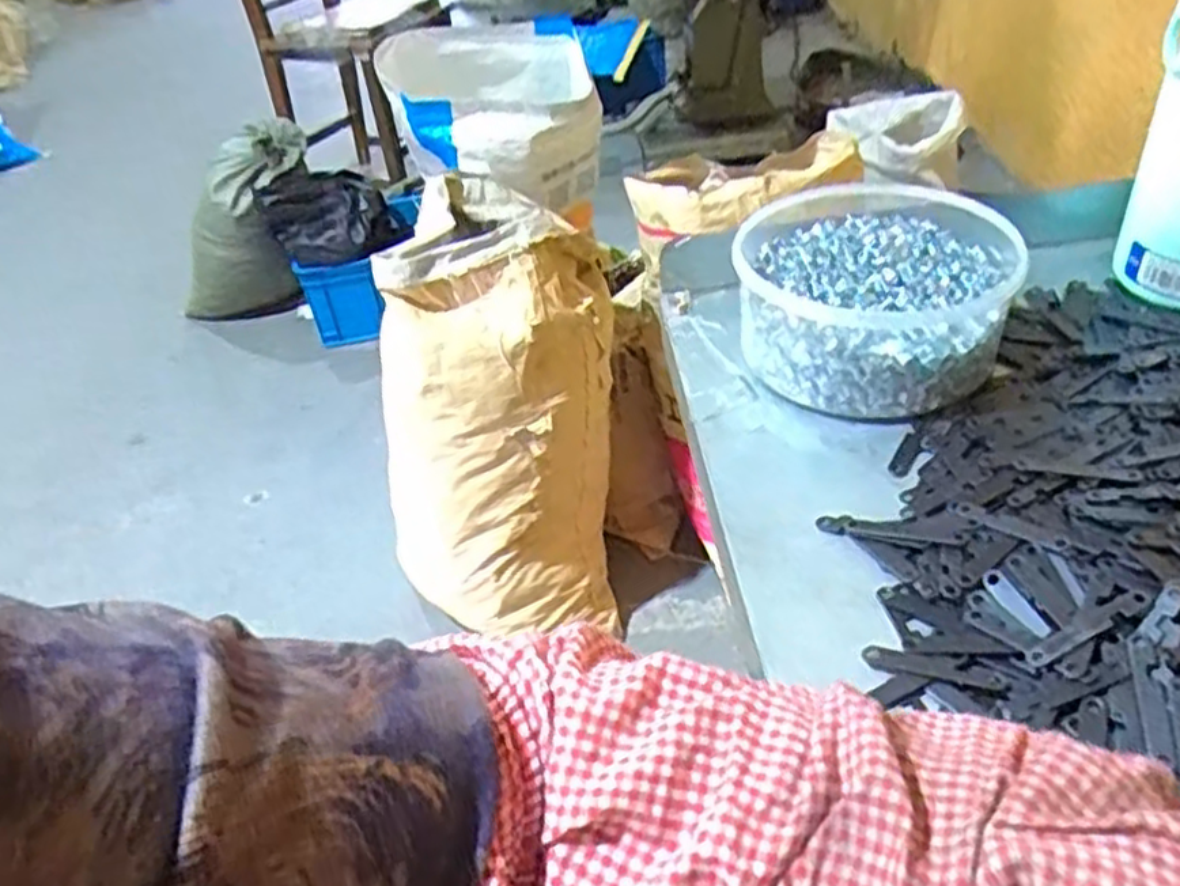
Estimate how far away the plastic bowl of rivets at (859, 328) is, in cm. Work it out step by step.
Opposite edges: (732, 265), (1028, 265)
Physical span ≈ 17.0 cm
Span in the image = 1028 - 732 = 296 px
Focal length ≈ 930 px
Depth = focal length · physical span / span in the image = 930 · 17.0 / 296 = 53.4 cm
